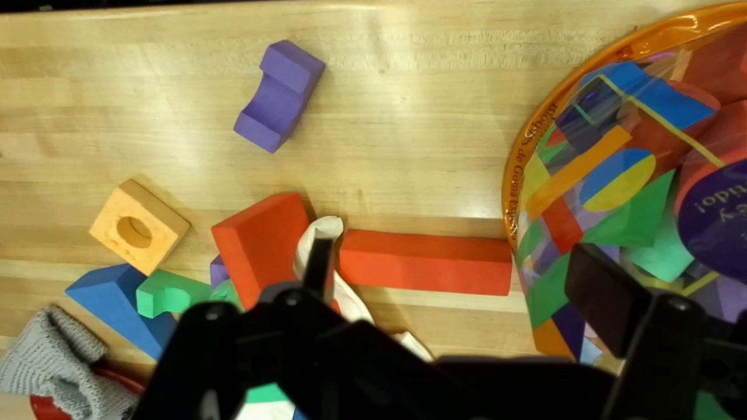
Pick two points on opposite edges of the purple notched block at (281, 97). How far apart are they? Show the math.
Real span ≈ 4.0 cm
Endpoints: (259, 86), (304, 109)
Apparent span = √((304 - 259)² + (109 - 86)²) = 51 px
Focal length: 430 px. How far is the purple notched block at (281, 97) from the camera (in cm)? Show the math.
Depth = focal length × real span / apparent span = 430 × 4.0 / 51 = 33.7 cm
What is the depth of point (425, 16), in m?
0.316
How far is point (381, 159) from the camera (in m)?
0.371
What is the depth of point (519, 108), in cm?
33.6
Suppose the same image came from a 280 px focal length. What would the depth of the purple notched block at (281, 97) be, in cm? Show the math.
Depth = focal length × real span / apparent span = 280 × 4.0 / 51 = 22.0 cm
